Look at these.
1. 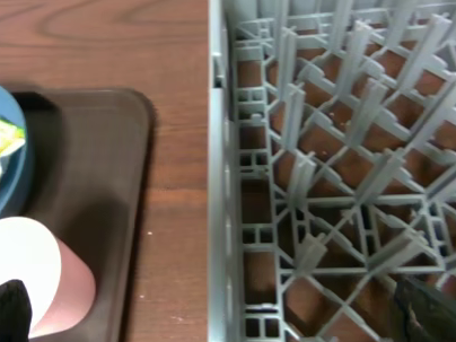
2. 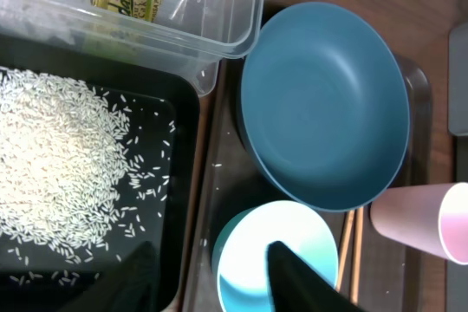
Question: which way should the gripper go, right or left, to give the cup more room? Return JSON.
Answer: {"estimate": "left"}

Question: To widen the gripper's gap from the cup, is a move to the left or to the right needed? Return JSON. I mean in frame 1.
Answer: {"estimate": "right"}

